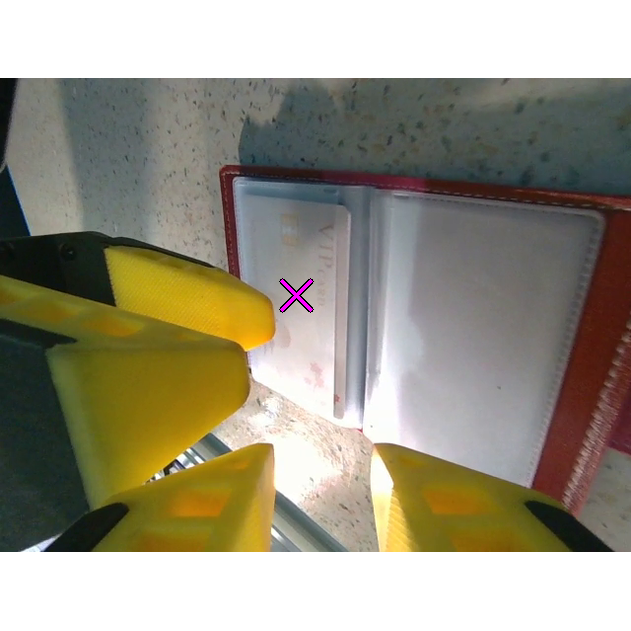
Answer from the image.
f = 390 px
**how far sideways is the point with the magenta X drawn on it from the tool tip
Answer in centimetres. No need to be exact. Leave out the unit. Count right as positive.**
-1

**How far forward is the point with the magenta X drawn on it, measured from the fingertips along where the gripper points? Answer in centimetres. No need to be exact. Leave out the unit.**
7

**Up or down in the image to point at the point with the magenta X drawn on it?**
up

